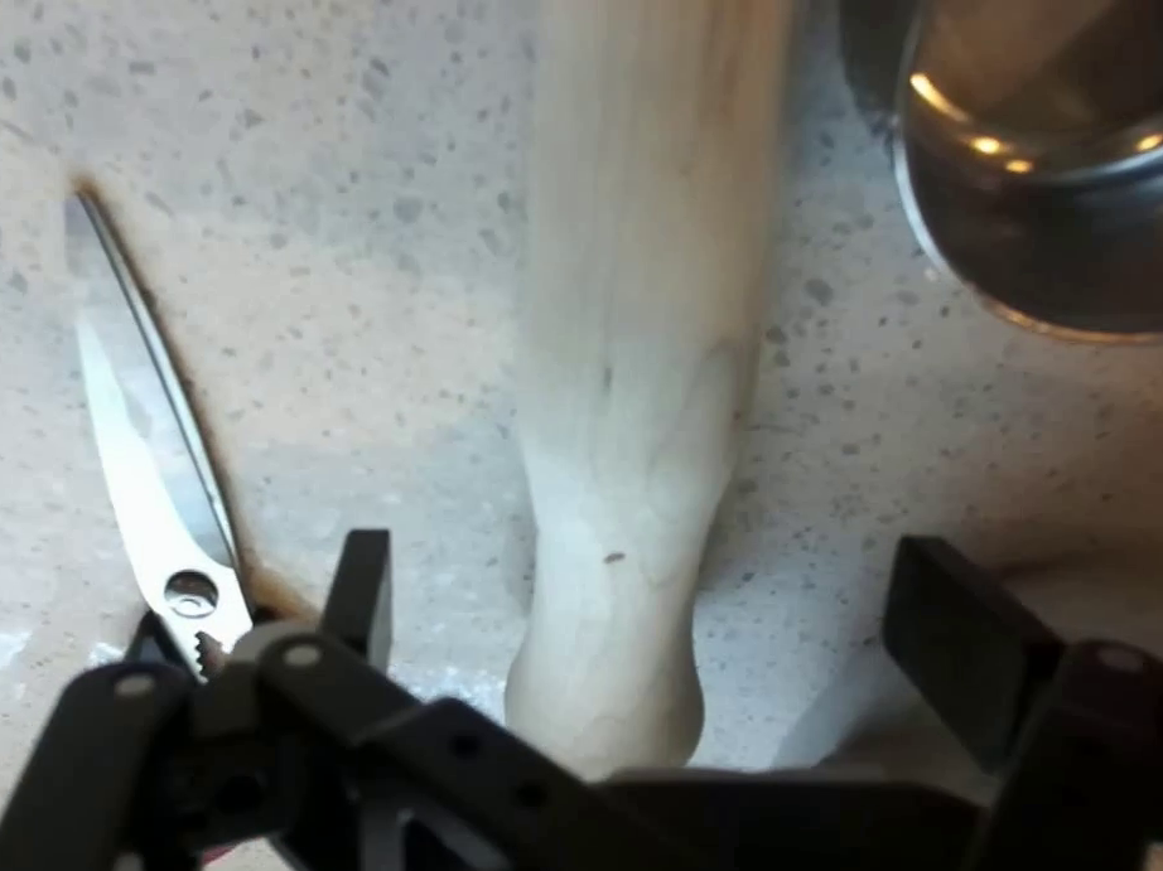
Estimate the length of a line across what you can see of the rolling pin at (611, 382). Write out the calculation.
True size ≈ 3.4 cm
Edges: (519, 375), (749, 394)
Size in pixels = √((749 − 519)² + (394 − 375)²) = 231 px
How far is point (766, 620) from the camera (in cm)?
22.3
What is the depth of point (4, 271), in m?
0.165
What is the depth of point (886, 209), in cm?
15.5
